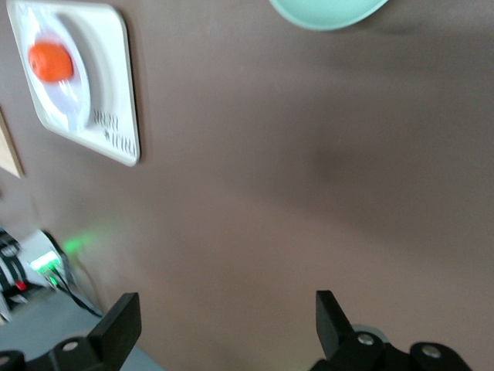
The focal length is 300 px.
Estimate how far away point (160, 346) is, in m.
0.869
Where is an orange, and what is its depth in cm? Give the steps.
Pixel: (50, 62)
Edge pixels: (50, 42), (50, 82)
Size in the image = 82 − 42 = 40 px
Real size ≈ 7.0 cm
Distance = focal length × real size / size in the image = 300 × 7.0 / 40 = 52.5 cm
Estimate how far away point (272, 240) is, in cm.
45.8
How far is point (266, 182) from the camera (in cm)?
42.3
